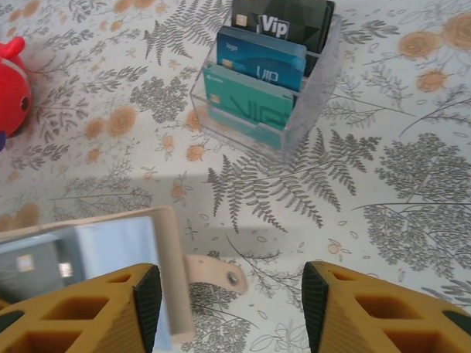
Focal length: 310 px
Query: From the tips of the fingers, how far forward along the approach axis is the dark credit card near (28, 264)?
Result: It's 9.1 centimetres.
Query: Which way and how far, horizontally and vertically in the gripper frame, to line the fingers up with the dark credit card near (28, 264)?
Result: It's 14.2 centimetres to the left and 8.3 centimetres down.
